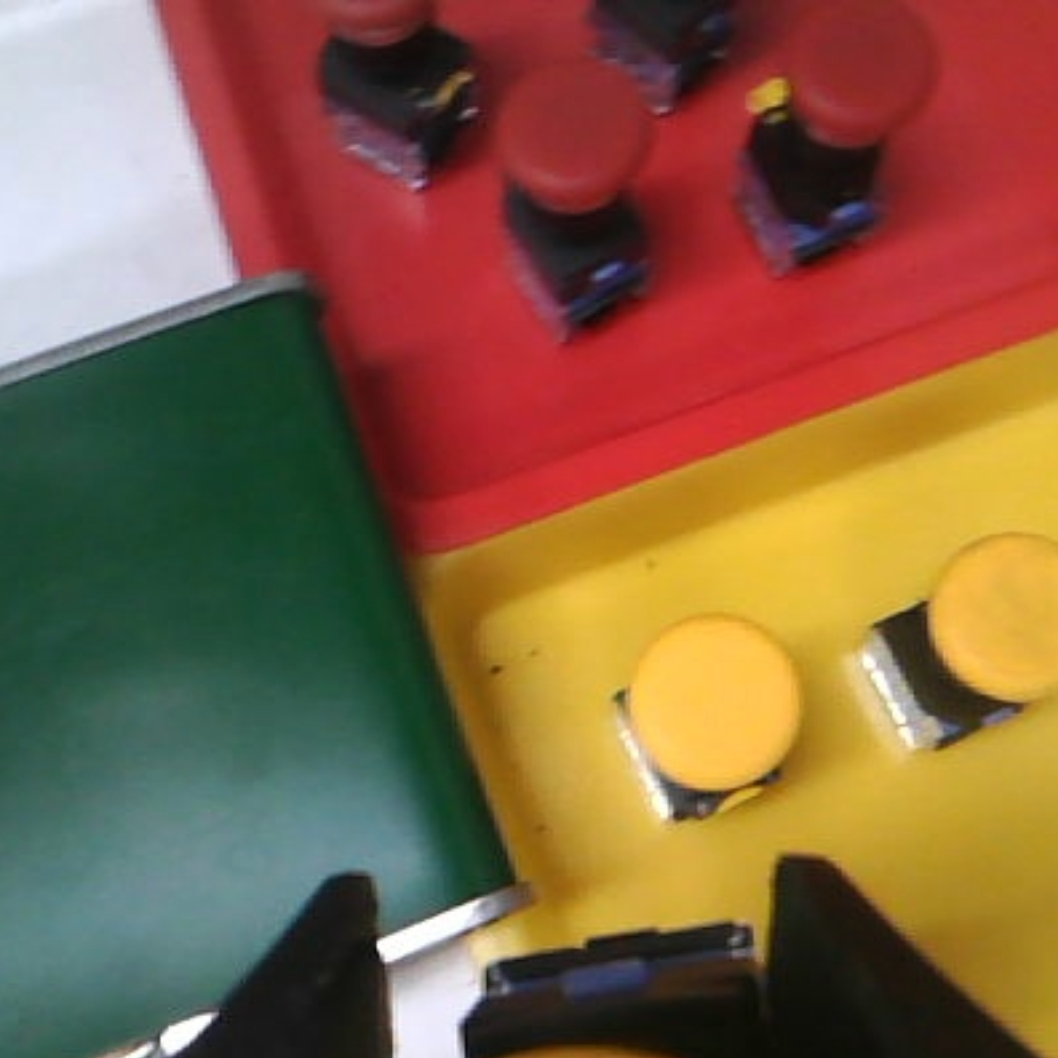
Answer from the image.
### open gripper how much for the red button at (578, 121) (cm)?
3.6 cm.

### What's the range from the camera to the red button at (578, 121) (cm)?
31.7 cm.

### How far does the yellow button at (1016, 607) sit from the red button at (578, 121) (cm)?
15.3 cm.

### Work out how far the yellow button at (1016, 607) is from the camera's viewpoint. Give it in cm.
28.8 cm.

